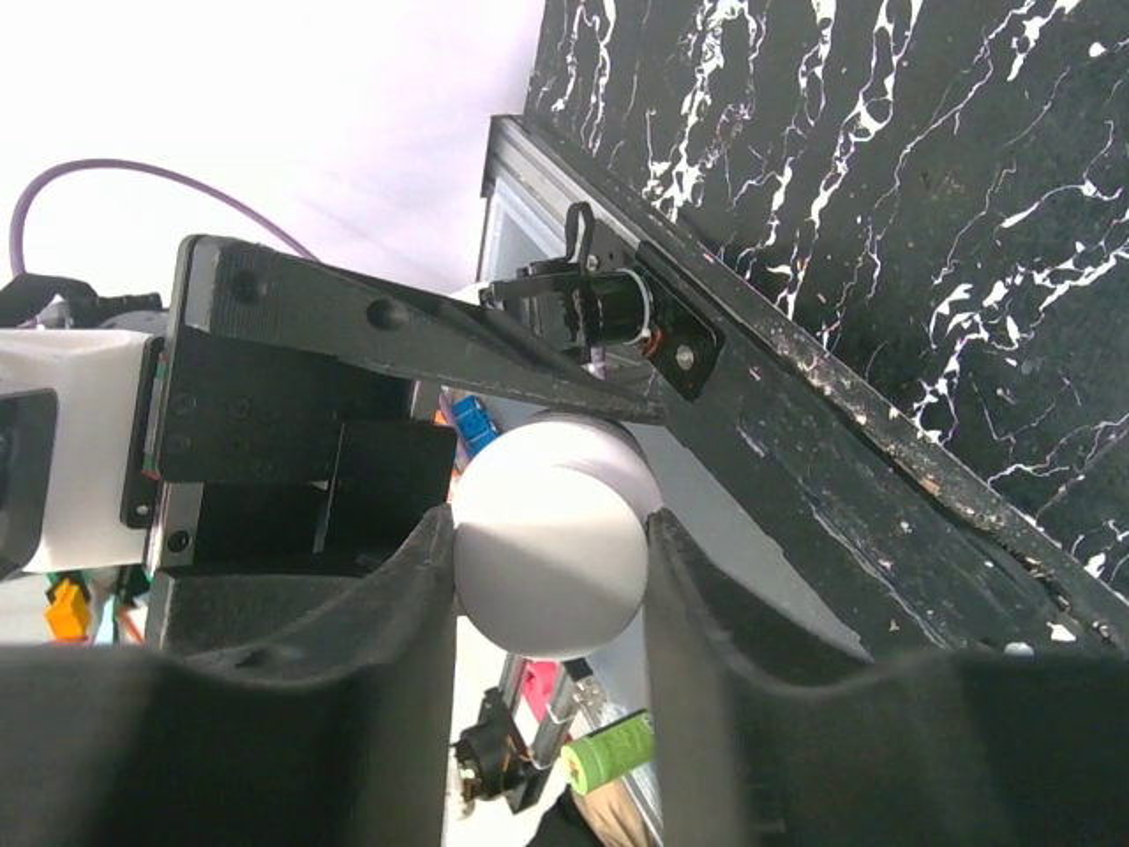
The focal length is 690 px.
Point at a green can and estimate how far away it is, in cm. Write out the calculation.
Pixel: (602, 757)
Edge pixels: (600, 729), (623, 775)
Apparent span = √((623 - 600)² + (775 - 729)²) = 51 px
Actual span ≈ 4.9 cm
Depth = focal length × actual span / apparent span = 690 × 4.9 / 51 = 66.3 cm
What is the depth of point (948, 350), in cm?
38.4
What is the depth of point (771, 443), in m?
0.516
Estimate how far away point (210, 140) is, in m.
0.635
